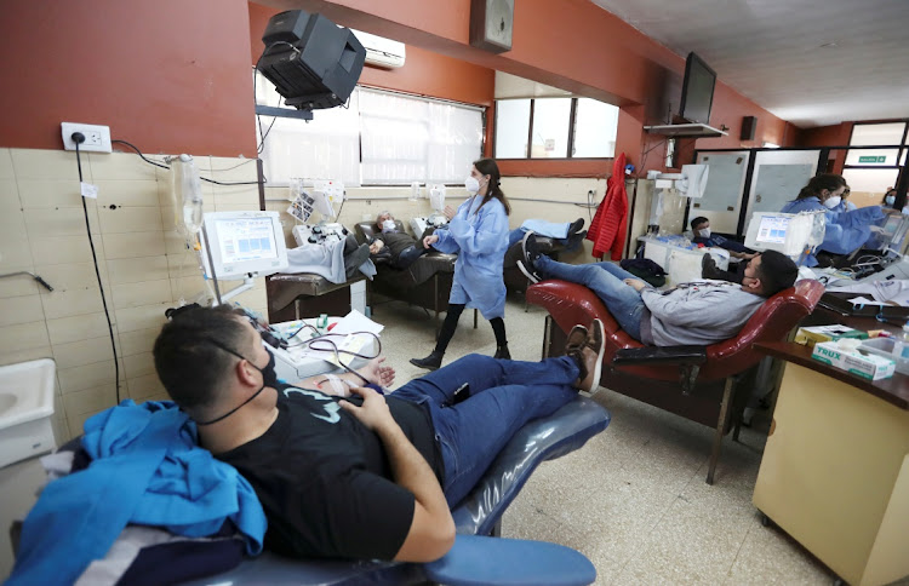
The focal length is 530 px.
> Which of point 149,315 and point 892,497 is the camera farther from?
point 149,315
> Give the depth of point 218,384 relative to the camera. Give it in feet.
3.7
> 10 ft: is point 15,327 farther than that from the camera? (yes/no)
No.
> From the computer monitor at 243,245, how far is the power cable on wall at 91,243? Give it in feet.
1.6
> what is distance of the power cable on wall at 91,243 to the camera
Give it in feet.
5.8
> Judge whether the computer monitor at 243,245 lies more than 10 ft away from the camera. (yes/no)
No.
